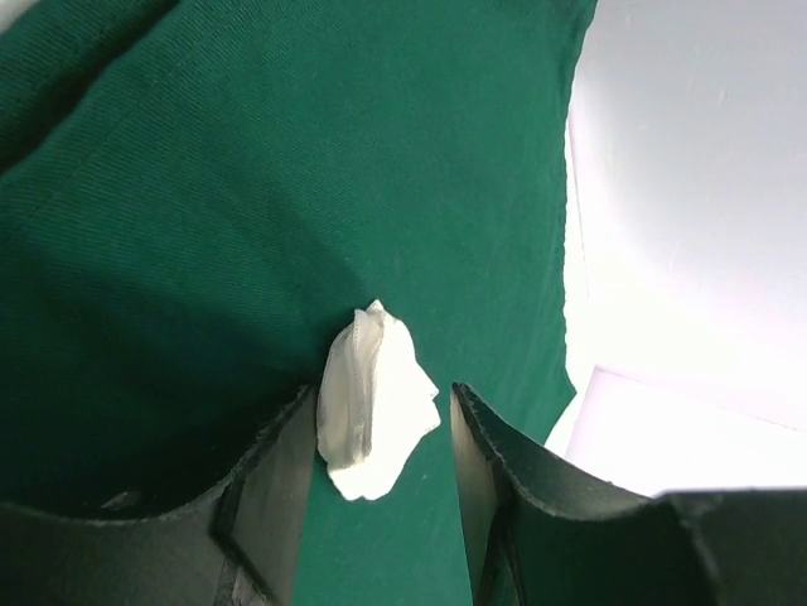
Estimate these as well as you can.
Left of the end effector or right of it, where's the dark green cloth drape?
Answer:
To grasp the dark green cloth drape, the jaws have to slide left.
